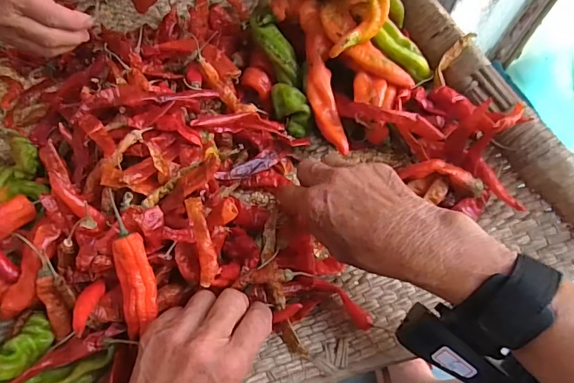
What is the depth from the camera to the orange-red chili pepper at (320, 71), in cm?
41.9
